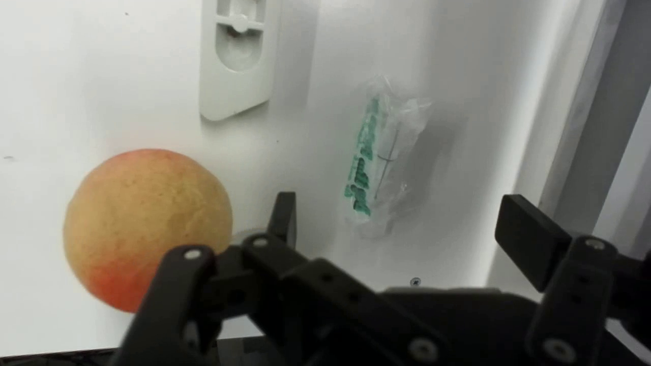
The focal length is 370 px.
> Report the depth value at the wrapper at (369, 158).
Around 8.8 inches
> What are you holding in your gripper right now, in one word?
Nothing
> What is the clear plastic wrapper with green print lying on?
A white surface
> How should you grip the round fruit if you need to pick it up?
Grip it gently around its sides so it doesn't bruise.
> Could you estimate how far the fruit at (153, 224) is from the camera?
Around 5.9 inches
